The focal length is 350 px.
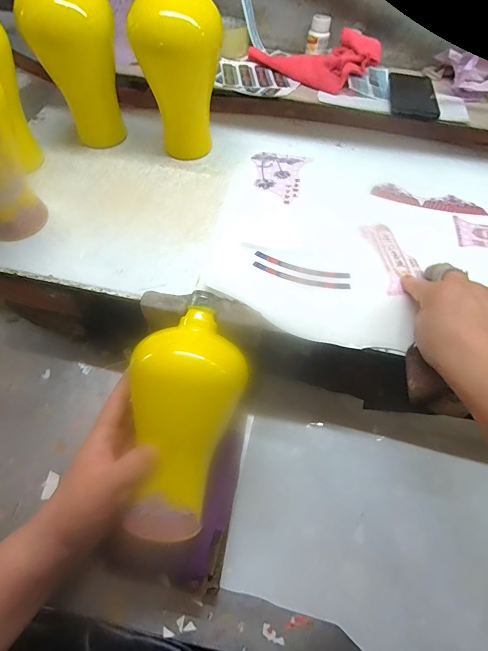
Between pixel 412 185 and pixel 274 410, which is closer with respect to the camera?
pixel 274 410

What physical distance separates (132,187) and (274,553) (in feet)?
1.585

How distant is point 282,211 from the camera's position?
1.482 ft

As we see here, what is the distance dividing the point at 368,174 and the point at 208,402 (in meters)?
0.395

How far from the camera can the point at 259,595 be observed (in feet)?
1.150

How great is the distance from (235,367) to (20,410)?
12.29 inches

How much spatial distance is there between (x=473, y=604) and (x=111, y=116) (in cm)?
71.9

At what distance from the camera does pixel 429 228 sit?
0.436 metres

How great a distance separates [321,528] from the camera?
15.17 inches

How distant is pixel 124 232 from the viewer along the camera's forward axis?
1.410 ft

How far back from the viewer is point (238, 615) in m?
0.342

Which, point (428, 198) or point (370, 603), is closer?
point (370, 603)

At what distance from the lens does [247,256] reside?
1.343ft

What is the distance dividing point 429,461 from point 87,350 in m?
0.458

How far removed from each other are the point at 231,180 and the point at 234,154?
0.199ft

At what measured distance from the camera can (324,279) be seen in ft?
1.291

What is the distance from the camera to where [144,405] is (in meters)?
0.300

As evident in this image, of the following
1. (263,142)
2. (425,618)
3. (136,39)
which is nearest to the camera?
(425,618)

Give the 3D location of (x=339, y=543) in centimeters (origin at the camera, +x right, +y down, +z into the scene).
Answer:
(10.3, 23.6, 37.6)

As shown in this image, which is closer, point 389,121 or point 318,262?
point 318,262

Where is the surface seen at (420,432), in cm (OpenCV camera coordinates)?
(21.1, 12.8, 41.4)

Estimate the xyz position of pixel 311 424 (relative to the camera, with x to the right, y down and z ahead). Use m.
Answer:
(0.083, 0.123, 0.431)

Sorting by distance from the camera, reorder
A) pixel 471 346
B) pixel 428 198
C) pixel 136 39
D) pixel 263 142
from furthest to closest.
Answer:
pixel 263 142 > pixel 428 198 > pixel 136 39 > pixel 471 346
